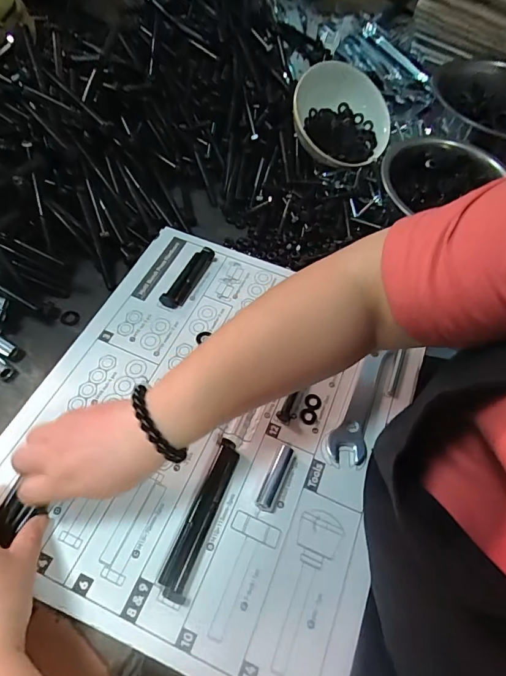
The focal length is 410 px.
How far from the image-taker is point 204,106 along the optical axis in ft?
1.877

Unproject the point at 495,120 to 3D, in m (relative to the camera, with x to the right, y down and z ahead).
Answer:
(0.396, -0.354, 0.676)

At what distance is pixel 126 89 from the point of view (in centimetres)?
49.7

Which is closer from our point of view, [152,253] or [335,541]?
[335,541]

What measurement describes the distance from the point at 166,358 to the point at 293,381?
0.550ft

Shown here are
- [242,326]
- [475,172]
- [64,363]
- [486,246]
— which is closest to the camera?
[486,246]

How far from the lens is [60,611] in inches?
12.22

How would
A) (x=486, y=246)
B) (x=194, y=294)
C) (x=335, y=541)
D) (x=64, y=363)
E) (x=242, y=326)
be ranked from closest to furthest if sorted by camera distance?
(x=486, y=246)
(x=242, y=326)
(x=335, y=541)
(x=64, y=363)
(x=194, y=294)

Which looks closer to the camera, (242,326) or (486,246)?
(486,246)

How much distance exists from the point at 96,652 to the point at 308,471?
21.0cm

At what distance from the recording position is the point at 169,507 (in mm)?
347

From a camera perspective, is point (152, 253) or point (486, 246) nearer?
point (486, 246)

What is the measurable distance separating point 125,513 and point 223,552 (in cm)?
8.6

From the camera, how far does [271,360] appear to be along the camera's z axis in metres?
0.292

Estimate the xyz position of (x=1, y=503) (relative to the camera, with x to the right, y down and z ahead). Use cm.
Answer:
(-20.4, 13.4, 33.7)

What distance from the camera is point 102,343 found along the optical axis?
425mm

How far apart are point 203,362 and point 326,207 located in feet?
1.115

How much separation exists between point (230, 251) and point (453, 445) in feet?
1.106

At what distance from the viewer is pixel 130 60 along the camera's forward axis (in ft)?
1.735

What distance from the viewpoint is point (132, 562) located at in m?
0.324

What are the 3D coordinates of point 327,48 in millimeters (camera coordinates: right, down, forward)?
(118, -457, 657)

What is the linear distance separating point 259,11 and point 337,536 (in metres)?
0.649

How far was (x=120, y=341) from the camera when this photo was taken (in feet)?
1.409
